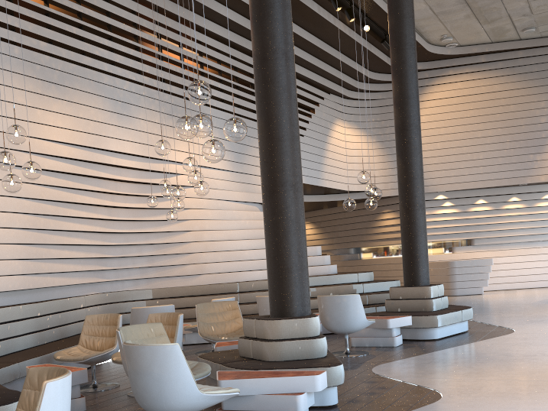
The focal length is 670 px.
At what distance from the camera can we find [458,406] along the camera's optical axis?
512 centimetres

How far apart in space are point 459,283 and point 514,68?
5460 millimetres

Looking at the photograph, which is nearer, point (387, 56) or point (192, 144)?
point (192, 144)

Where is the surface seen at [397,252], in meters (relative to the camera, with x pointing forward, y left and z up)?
(19.35, -3.52, -1.35)

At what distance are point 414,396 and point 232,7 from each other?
8.32 m

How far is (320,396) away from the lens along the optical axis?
17.5 ft

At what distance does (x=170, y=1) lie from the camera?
36.0 ft

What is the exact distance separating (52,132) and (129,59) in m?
2.08

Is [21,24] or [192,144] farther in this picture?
[192,144]

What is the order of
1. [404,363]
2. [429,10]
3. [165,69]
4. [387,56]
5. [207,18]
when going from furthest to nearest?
[387,56], [429,10], [207,18], [165,69], [404,363]

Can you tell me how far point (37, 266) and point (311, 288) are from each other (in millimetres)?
4793

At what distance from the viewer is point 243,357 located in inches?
237

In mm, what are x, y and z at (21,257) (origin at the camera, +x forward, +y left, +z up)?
(7770, 2957, -608)

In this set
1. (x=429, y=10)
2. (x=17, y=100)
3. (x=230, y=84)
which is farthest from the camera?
(x=429, y=10)

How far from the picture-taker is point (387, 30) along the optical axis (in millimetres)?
15074

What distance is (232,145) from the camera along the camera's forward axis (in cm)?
1238

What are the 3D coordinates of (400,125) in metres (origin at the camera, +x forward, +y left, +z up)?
(10.09, -1.82, 1.14)

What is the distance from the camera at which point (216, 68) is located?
12.3 m

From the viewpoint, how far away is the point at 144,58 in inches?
403

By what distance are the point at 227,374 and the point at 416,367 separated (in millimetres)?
2659

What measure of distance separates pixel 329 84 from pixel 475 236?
230 inches

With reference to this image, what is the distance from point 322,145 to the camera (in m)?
16.3

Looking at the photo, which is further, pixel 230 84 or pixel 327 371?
pixel 230 84
